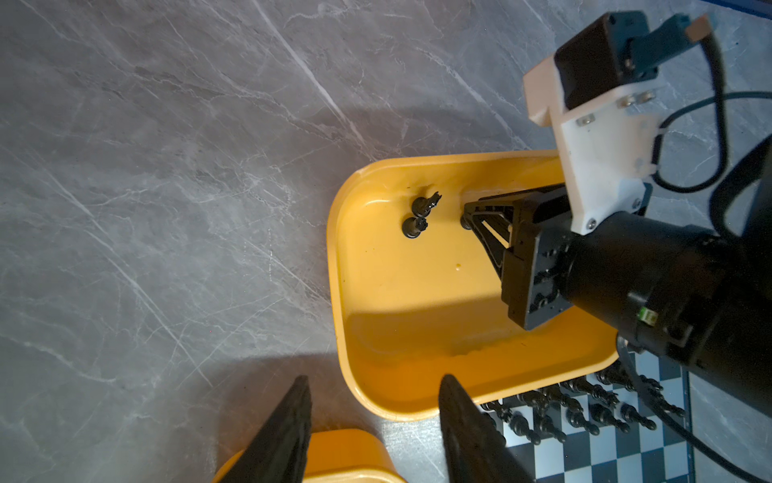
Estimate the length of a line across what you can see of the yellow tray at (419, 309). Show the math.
Actual size: about 16.4 cm
Opposite edges: (426, 157), (491, 399)
Size in pixels = sqrt((491 - 426)^2 + (399 - 157)^2) = 251 px
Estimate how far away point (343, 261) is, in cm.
23.1
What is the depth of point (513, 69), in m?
0.29
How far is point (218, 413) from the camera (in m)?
0.21
